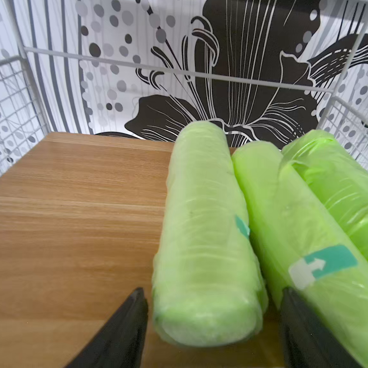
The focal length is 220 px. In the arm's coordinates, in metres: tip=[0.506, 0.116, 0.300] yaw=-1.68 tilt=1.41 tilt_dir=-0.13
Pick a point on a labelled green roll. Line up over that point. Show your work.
Labelled green roll: pixel (301, 244)
Where the gripper would land: (215, 298)
Offset right in the picture ≈ 0.037 m
Offset up in the picture ≈ 0.014 m
Picture right, in the arm's axes = (cos(yaw), sin(yaw)) = (cos(-1.68), sin(-1.68)) = (-0.109, -0.994)
Picture up, in the arm's axes = (-sin(yaw), cos(yaw)) = (0.994, -0.109)
Move = offset right × picture right + offset up × picture up = 0.037 × (-0.109, -0.994) + 0.014 × (0.994, -0.109) = (0.010, -0.038) m
New position = tip + move = (0.506, 0.116) + (0.010, -0.038) = (0.516, 0.078) m
Distance to move = √(0.010² + (-0.038)²) = 0.039 m
Already lined up (within 0.02 m)? 0.039 ≥ 0.02, so no
